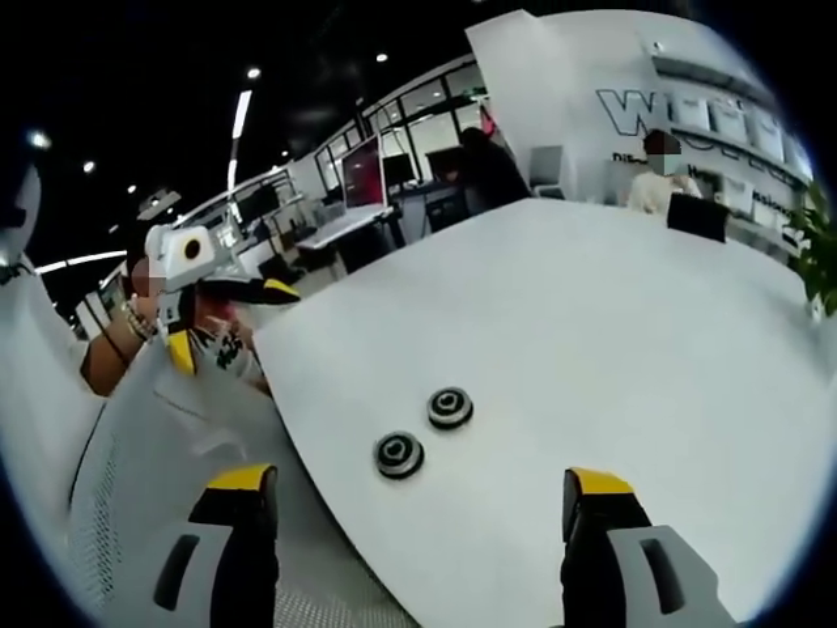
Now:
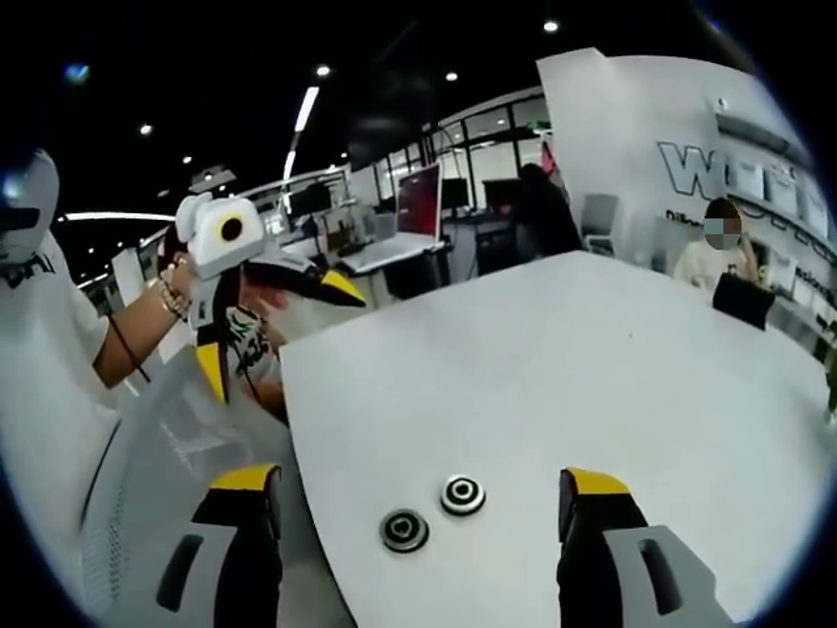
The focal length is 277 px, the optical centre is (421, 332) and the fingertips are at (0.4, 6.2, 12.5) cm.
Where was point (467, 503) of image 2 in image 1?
[454, 412]
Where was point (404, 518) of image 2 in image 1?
[396, 440]
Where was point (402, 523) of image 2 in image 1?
[394, 446]
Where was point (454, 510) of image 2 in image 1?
[443, 423]
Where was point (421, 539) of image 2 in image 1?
[416, 460]
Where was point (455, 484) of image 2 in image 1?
[440, 397]
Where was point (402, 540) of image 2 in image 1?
[396, 463]
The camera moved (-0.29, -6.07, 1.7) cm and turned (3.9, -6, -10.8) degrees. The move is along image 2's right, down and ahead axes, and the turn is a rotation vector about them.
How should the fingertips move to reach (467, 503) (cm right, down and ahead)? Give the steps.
In image 1: (454, 412)
Lens distortion: too large to triangulate
Estimated depth ≈ 21.6 cm
Right of the camera ≈ 4.2 cm
Down from the camera ≈ 15.6 cm
From the fingertips = (right, down, depth) - fingertips = (4.2, 15.6, 21.6) - (0.4, 6.2, 12.5) = (3.8, 9.4, 9.1) cm
Between the fingers? no
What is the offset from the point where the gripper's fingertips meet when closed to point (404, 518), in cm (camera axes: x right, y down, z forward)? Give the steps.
In image 1: (396, 440)
Lens distortion: too large to triangulate
Estimated depth ≈ 20.7 cm
Right of the camera ≈ -1.5 cm
Down from the camera ≈ 16.7 cm
From the fingertips = (right, down, depth) - fingertips = (-1.5, 16.7, 20.7) - (0.4, 6.2, 12.5) = (-1.9, 10.5, 8.2) cm
Between the fingers? no
